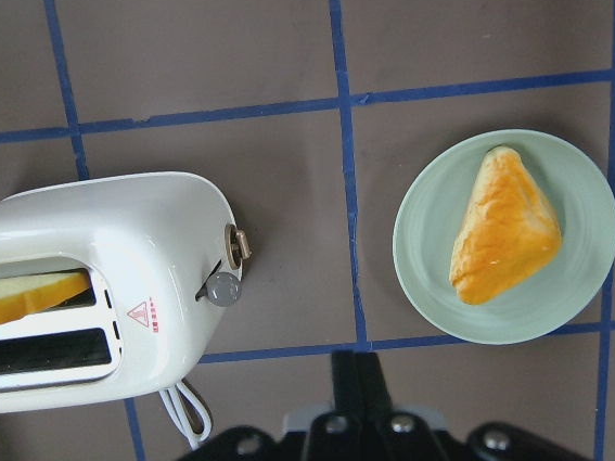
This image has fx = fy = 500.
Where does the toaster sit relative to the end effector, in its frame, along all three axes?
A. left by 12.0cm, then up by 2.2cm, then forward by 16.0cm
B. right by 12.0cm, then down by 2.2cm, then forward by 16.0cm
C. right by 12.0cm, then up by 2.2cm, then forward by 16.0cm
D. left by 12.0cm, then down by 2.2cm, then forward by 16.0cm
A
